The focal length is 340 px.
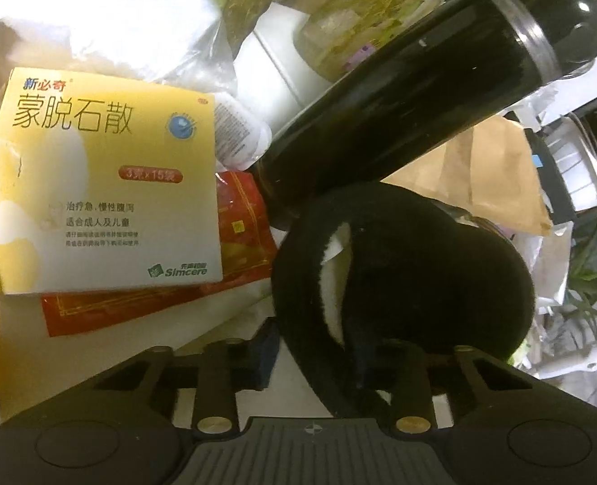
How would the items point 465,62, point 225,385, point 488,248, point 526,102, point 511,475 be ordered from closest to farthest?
point 511,475 < point 225,385 < point 465,62 < point 488,248 < point 526,102

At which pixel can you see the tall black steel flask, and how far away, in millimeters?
(429, 84), 133 millimeters

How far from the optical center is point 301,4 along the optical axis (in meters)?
0.38

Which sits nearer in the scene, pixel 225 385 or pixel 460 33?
pixel 225 385

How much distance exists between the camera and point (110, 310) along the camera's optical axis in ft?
0.43

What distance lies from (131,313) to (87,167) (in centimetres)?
6.7

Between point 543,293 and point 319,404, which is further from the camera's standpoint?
point 543,293

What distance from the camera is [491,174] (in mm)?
267

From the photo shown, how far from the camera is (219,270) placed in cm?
14.6

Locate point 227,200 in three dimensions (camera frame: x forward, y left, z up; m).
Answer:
(0.188, 0.040, 0.024)

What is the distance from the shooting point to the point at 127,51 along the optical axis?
0.398 feet

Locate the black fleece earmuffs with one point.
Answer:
(402, 273)

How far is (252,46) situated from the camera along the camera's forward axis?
10.69 inches

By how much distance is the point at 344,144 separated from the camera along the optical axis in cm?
17.0

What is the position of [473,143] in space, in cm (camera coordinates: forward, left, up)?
(26.7, -15.8, 9.1)

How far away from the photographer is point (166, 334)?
5.58 inches

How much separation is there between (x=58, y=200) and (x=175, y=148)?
0.188 feet

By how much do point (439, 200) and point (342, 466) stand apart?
0.23m

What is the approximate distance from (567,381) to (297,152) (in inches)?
61.64
